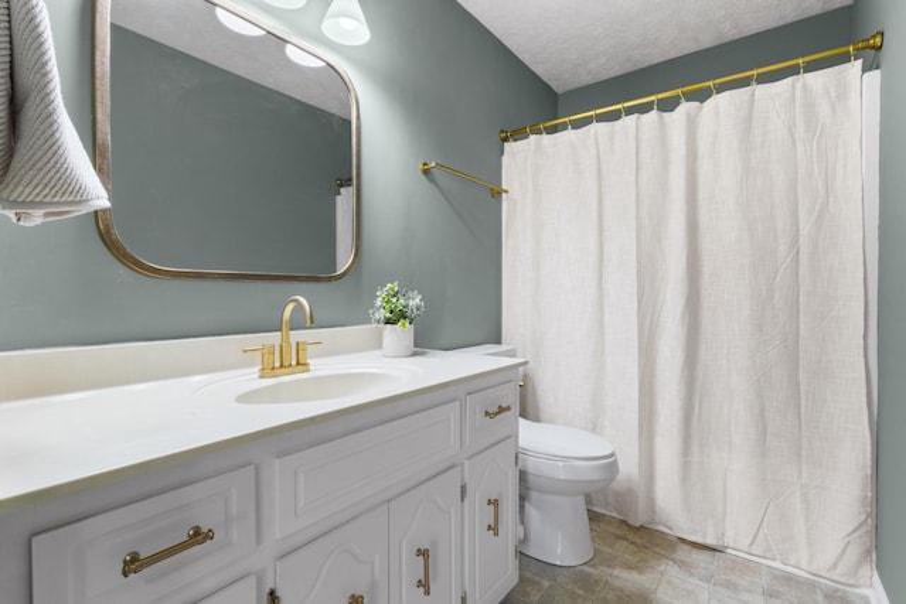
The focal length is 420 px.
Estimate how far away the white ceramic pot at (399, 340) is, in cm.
143.8
